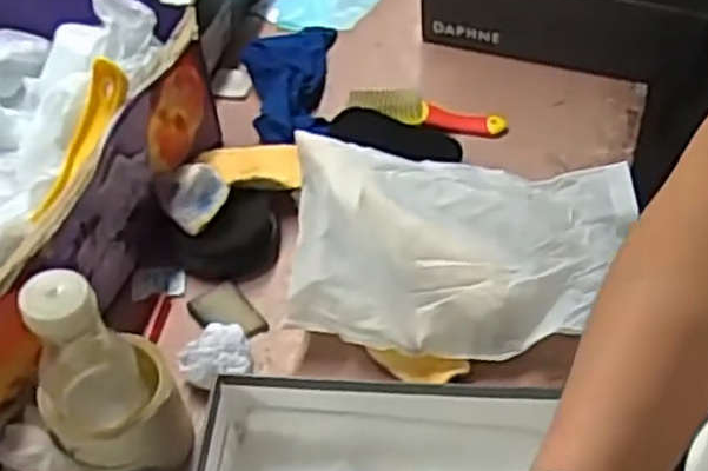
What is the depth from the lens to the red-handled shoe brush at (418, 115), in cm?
88.8
